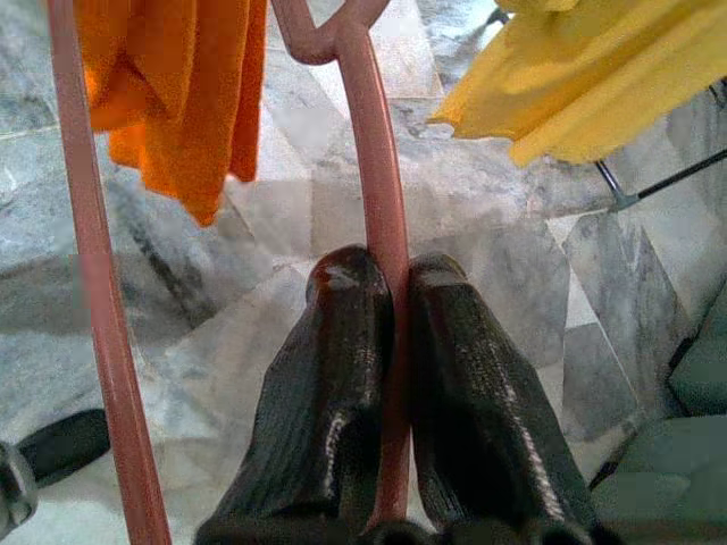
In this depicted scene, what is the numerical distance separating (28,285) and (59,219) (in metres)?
0.100

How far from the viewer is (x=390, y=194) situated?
8.8 cm

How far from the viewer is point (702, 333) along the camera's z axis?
1.060m

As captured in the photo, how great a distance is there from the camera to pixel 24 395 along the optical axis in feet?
1.947

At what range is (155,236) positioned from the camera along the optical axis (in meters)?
0.700

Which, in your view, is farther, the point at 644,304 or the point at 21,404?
the point at 644,304

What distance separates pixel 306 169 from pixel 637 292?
82.9 cm

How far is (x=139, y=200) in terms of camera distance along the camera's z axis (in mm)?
703

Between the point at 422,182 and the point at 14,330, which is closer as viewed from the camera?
the point at 14,330

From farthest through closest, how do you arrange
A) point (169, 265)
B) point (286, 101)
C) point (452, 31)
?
point (452, 31), point (286, 101), point (169, 265)

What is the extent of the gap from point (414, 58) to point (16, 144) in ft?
2.456

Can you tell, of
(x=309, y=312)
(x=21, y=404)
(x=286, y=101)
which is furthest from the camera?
(x=286, y=101)

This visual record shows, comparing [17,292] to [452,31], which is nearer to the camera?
[17,292]

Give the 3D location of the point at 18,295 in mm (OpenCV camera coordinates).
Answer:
(-462, 38, 612)

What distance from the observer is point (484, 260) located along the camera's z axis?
3.079 ft

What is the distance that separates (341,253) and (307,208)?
0.735 metres

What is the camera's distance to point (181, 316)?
2.271 ft

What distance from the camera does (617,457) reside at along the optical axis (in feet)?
3.036

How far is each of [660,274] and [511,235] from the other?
45.4 centimetres

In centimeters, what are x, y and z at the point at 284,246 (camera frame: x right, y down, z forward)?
(-13.4, -3.5, 77.8)

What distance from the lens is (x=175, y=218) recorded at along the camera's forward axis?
2.358 ft

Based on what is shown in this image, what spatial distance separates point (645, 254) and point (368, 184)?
1.248 metres

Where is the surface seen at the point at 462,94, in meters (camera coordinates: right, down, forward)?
(0.153, -0.268, 0.714)
